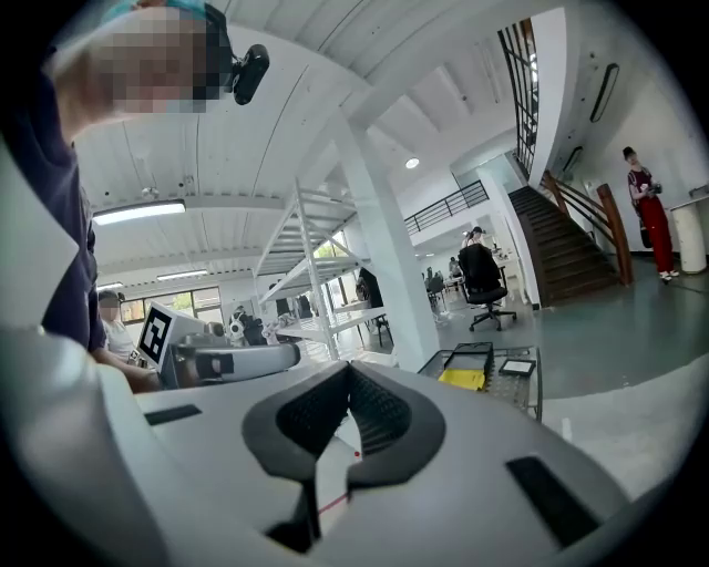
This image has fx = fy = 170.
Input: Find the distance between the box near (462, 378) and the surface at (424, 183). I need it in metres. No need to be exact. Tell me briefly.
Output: Between the box near (462, 378) and the surface at (424, 183), the distance is 7.0 meters.
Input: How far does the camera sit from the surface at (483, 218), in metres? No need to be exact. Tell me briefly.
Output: The surface at (483, 218) sits 4.7 meters from the camera.
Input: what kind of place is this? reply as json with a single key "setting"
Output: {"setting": "large indoor workshop or office space"}
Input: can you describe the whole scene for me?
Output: dark gripper jaws are in the foreground, with a person in a dark purple top close by on the left. behind them is a bright open room with white metal shelving, a white pillar and an office chair. on the right, a dark staircase goes up and a person in red trousers stands near the wall.
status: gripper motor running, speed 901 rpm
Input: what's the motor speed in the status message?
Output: 901 rpm
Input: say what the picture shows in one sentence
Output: a fisheye view past a gripper's dark jaws into a bright white workspace with people, shelving and a staircase.
